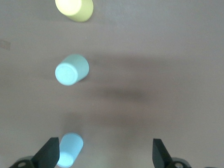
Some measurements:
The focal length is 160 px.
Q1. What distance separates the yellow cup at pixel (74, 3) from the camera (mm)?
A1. Around 334 millimetres.

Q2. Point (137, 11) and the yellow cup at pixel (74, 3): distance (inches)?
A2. ~6.3 inches

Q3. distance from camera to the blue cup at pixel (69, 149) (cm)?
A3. I'd say 46.9 centimetres.

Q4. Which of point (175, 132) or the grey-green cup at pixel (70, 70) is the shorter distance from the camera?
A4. The grey-green cup at pixel (70, 70), I think.

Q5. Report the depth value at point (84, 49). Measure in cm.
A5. Looks like 44.7 centimetres.

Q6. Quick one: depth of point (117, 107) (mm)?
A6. Its depth is about 496 millimetres.

